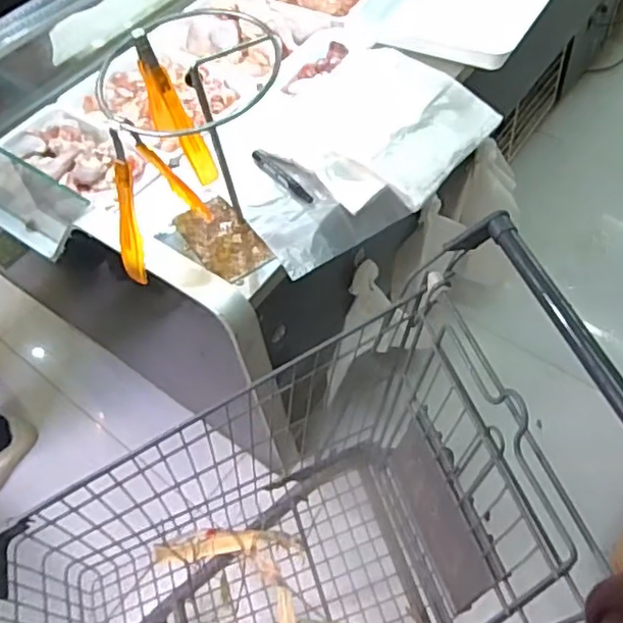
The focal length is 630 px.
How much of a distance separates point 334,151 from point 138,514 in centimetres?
60.8

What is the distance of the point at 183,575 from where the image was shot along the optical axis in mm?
1050

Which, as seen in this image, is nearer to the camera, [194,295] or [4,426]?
[194,295]

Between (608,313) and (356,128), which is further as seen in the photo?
(608,313)

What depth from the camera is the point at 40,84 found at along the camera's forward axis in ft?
4.923

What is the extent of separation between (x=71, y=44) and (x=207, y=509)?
128.2 centimetres

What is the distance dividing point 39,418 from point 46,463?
0.719ft

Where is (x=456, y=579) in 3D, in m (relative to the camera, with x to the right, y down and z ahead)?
(0.187, 0.337, 0.835)

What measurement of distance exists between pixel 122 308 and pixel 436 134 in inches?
45.62

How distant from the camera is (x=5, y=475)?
162.2 centimetres

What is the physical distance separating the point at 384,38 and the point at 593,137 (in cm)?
140.7

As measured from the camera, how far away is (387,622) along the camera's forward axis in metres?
0.993

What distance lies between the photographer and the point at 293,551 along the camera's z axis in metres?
1.059

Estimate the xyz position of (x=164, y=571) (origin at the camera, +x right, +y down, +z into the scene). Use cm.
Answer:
(-22.6, 40.0, 104.7)

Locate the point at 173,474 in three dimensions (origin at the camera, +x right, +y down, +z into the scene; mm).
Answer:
(-193, 228, 940)

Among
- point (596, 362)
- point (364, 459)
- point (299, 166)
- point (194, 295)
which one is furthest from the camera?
point (364, 459)

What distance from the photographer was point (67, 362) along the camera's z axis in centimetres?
183.2

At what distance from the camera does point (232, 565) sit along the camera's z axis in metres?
1.052

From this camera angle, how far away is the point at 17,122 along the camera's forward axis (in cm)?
145.6

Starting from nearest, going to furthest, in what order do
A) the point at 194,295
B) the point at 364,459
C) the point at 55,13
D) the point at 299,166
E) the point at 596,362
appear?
1. the point at 596,362
2. the point at 194,295
3. the point at 299,166
4. the point at 364,459
5. the point at 55,13

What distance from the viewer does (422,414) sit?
855 mm

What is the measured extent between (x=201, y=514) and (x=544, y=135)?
5.652 ft

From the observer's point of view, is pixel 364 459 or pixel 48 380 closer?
pixel 364 459
